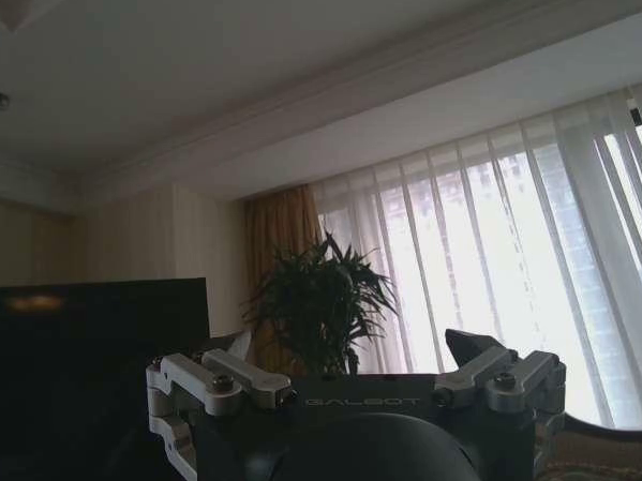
Is it more than 1 meter from the camera to the spot at pixel (32,28)?
Yes
Find the distance between the spot at pixel (48,262) and the camera. Tell me briefly.
Roughly 2.50 meters from the viewpoint.
Determine whether the spot at pixel (263,253) is positioned at a distance of less than 2 meters from the camera.
No
Looking at this photo, what's the depth of the spot at pixel (263,66)? Tell me briefly.
Maybe 1.92 meters.
i need the depth for the spot at pixel (185,145)
Tell me briefly.
About 2.34 meters from the camera.
